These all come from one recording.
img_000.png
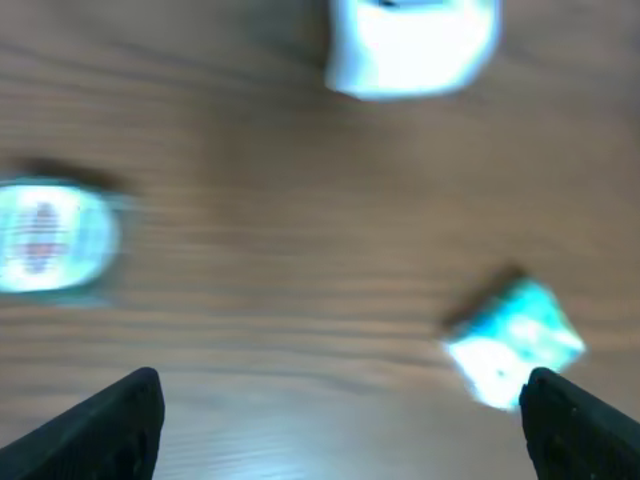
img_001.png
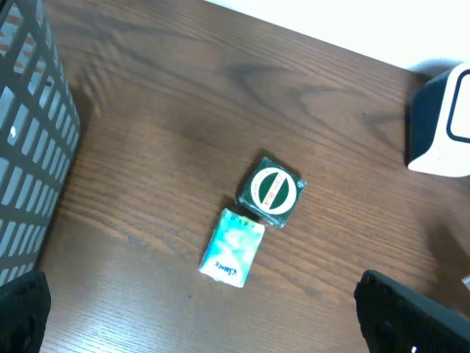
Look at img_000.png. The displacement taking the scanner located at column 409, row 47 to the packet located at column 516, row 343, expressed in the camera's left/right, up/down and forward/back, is 0.080 metres right, 0.180 metres down and 0.047 metres forward.
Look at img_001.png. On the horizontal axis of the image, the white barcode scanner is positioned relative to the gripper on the right.
